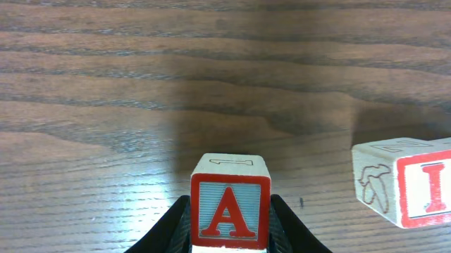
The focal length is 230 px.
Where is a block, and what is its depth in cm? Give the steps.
Pixel: (230, 178)
Endpoints: (191, 199), (269, 203)
Size in the image = √((269 - 191)² + (203 - 199)²) = 78 px
Actual size ≈ 2.9 cm
Depth = focal length · actual size / size in the image = 230 · 2.9 / 78 = 8.6 cm
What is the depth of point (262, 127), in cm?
11.6
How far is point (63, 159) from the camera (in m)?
0.113
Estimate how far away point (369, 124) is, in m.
0.118
